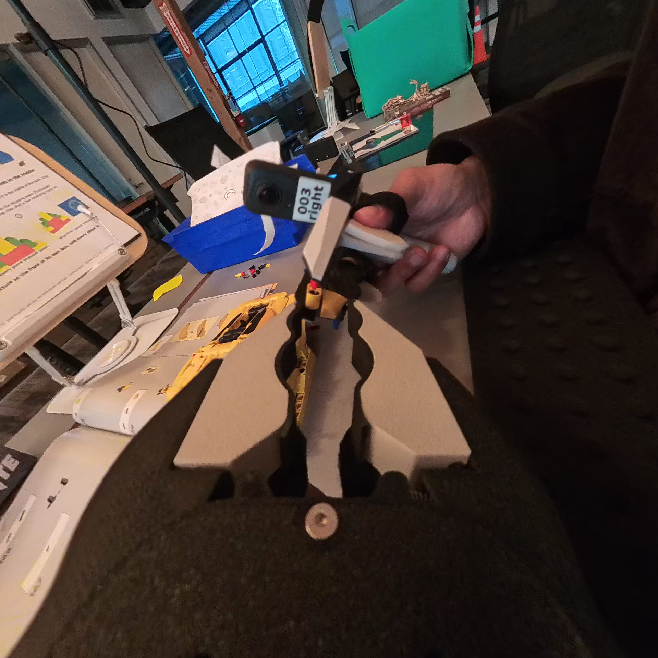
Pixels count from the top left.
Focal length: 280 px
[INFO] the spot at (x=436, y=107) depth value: 828 millimetres
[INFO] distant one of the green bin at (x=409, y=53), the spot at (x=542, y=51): the green bin at (x=409, y=53)
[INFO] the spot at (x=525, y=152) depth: 201 millimetres
